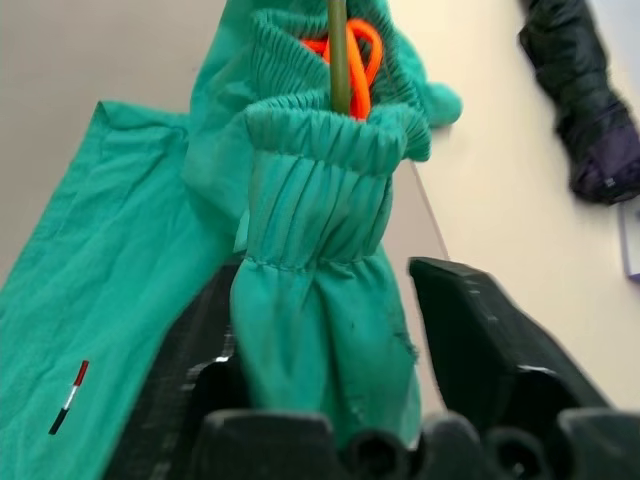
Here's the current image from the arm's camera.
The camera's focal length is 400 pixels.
(1) Next, the distance between the point at x=293, y=164 and the point at x=409, y=358. Use centimeters. Answer in a sentence.
Solution: The direct distance between the point at x=293, y=164 and the point at x=409, y=358 works out to 4.5 centimeters.
(2) Not the pixel distance, the real one: how far is the point at x=339, y=332 from the point at x=151, y=203? Use centimeters. Answer in a sentence.
Solution: In the real scene, the point at x=339, y=332 and the point at x=151, y=203 are separated by 20.4 centimeters, point to point.
(3) what is distance of the point at x=339, y=332 to the camera
Use centimeters. Answer in a sentence.
Solution: The point at x=339, y=332 has a depth from the camera of 7.5 centimeters.
